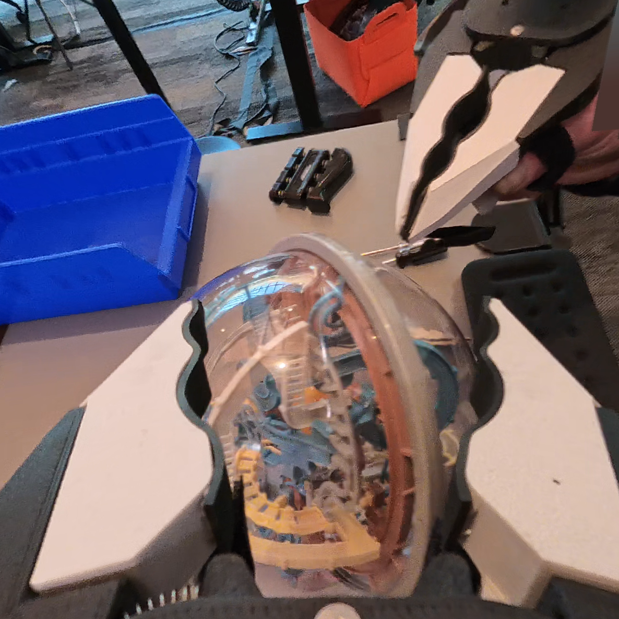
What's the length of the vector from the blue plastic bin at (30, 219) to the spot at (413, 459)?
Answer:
Straight-line distance, the blue plastic bin at (30, 219) to the spot at (413, 459): 630 mm.
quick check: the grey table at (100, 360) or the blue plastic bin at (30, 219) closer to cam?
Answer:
Comparing the grey table at (100, 360) with the blue plastic bin at (30, 219), the nearer to the camera is the grey table.
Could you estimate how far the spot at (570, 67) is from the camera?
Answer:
The distance between the lens and the spot at (570, 67) is 193 mm.
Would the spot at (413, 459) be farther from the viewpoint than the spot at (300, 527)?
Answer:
No
